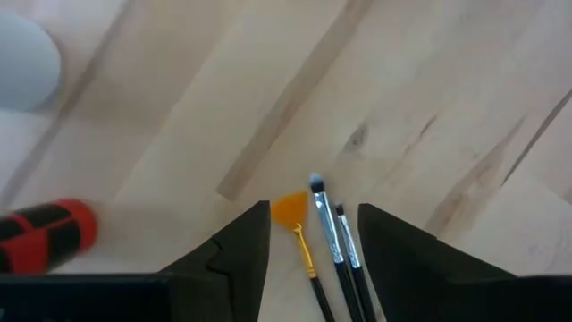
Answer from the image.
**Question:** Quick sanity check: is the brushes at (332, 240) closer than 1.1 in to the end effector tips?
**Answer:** no

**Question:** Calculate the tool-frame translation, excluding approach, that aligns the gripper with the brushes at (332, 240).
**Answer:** 0.6 in to the right, then 1.6 in down

